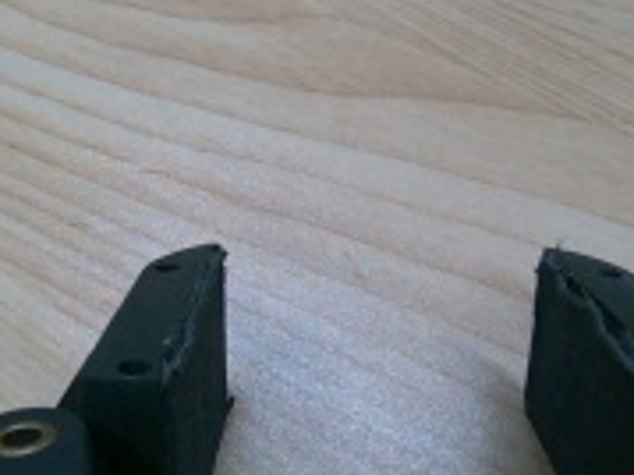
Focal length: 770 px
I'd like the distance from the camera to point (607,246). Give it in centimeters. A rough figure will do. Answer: 13 centimeters
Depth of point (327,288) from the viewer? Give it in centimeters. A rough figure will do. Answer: 12 centimeters
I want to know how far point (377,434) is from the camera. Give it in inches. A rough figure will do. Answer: 4 inches
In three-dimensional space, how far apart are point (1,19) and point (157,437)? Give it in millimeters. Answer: 122 millimeters
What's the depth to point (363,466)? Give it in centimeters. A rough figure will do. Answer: 10 centimeters
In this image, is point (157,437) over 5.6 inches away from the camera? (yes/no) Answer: no
